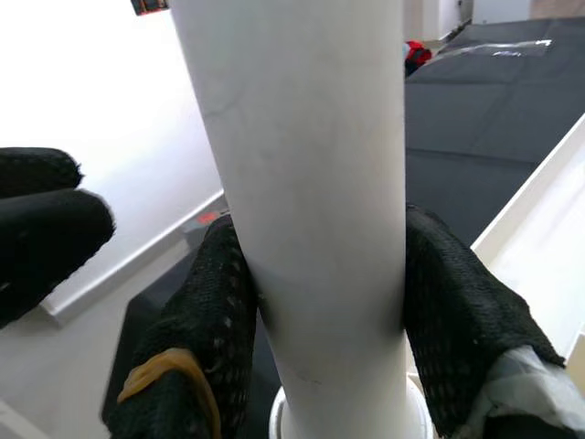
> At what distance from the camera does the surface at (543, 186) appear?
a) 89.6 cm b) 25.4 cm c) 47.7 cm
b) 25.4 cm
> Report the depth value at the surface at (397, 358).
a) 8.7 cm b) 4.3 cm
a) 8.7 cm
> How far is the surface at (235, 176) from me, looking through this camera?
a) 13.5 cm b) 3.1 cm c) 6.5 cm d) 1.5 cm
c) 6.5 cm
